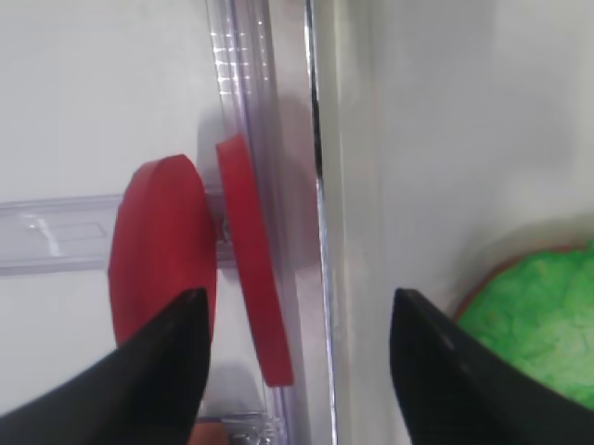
- I want to know how far the inner slice at column 255, row 269 is from the camera.
- 112 mm
- Please tell me the depth of pixel column 471, row 79 as seen from the camera.
- 171 mm
- Checking: how far is pixel column 505, row 282 from my camera right now?
- 183 mm
- What distance is the white rimmed tray at column 390, row 139 from the camera at?
- 181 mm
